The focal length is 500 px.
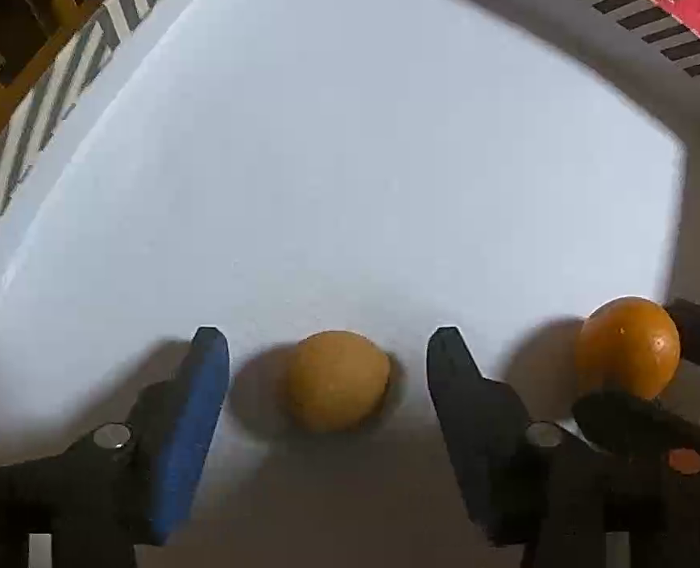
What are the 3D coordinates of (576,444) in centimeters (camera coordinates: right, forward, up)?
(3.9, 7.7, -2.9)

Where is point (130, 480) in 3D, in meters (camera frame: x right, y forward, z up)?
(-0.035, 0.072, -0.034)

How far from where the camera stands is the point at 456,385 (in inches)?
3.89

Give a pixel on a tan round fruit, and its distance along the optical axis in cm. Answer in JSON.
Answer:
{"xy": [337, 380], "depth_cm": 11.1}

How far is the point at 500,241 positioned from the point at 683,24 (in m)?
0.11

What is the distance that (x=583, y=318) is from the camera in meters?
0.15

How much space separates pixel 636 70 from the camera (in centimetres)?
16.1

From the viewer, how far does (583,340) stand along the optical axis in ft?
0.42

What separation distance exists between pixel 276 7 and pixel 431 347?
0.408 ft

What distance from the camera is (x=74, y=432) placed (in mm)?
120

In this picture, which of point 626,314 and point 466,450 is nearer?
point 466,450

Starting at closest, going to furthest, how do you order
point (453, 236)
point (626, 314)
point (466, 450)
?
1. point (466, 450)
2. point (626, 314)
3. point (453, 236)

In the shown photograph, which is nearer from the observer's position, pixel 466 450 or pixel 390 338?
pixel 466 450

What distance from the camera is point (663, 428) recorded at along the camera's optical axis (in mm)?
94

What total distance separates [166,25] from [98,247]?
0.08 metres

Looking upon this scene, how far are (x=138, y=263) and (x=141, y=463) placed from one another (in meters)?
0.07

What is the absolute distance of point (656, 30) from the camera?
5.65 inches

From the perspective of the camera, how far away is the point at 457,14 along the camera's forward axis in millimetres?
161

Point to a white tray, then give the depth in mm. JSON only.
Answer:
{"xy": [333, 121], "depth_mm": 147}
